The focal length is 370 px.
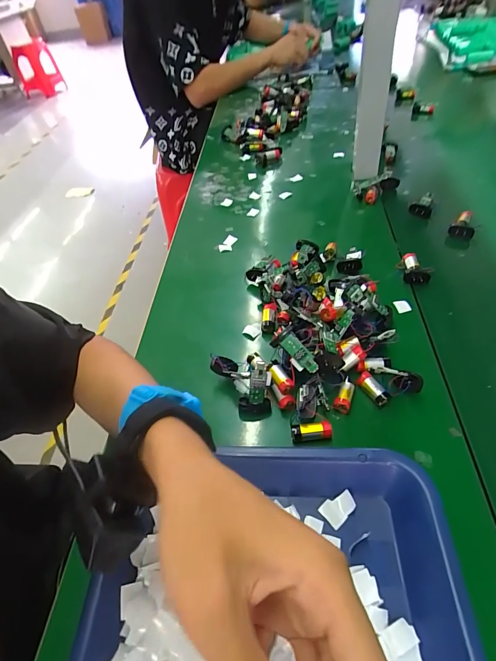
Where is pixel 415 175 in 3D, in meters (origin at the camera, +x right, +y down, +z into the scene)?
(0.318, -0.294, 0.698)

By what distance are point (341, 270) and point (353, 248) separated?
0.05m

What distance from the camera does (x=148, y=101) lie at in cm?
124.0

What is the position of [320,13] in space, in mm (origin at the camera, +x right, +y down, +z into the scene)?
(415, -1804, 2092)

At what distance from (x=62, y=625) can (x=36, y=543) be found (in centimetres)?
8.2

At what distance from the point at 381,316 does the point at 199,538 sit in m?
0.34

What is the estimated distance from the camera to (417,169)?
70.8cm

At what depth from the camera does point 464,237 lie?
1.744 ft

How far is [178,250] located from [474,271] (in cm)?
41.6

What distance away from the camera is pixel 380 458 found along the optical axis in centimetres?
30.2

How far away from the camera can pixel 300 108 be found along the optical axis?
89.3cm

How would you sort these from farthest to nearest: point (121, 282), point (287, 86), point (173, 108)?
point (121, 282) → point (173, 108) → point (287, 86)

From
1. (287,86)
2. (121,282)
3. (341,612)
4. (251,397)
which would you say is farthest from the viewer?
(121,282)

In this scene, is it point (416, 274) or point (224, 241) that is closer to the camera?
point (416, 274)

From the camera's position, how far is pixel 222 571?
0.14m

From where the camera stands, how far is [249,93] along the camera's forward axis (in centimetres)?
102.1

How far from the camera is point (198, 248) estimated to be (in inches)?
22.07

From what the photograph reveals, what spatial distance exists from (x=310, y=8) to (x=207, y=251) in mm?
2377

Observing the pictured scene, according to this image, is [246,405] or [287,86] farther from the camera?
[287,86]

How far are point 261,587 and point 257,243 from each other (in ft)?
1.59

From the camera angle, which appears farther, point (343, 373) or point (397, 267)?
point (397, 267)

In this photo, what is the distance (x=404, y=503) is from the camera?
294 millimetres

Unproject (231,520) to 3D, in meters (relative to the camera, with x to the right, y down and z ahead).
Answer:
(-0.007, 0.080, 0.153)
